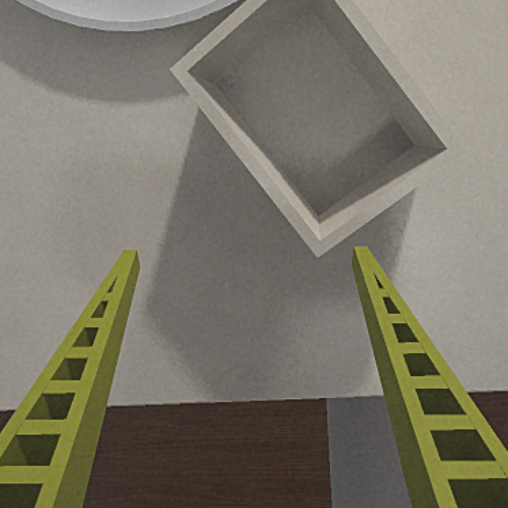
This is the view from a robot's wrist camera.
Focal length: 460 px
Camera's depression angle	73°
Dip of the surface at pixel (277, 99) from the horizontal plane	0°
